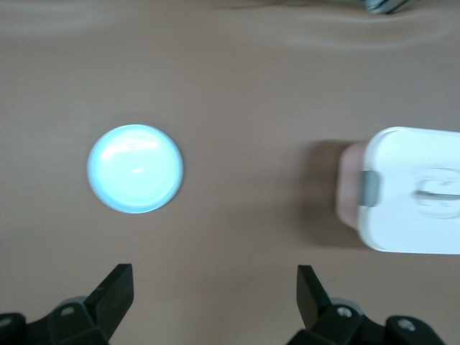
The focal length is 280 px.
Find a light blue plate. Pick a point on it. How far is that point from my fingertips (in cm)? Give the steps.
Where the fingertips would meet: at (214, 280), depth ≈ 16.4 cm
Light blue plate: at (134, 161), depth ≈ 59.0 cm
Ahead = object depth - fingertip depth = 59.0 - 16.4 = 42.6 cm
Right of the fingertips ≈ -19.6 cm
Down from the fingertips ≈ -9.2 cm
Distance = sqrt(ahead^2 + right^2 + down^2) = sqrt(42.6^2 + (-19.6)^2 + (-9.2)^2) = 47.8 cm
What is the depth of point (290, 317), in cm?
66.1
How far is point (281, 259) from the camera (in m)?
0.65
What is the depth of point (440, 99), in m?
0.69
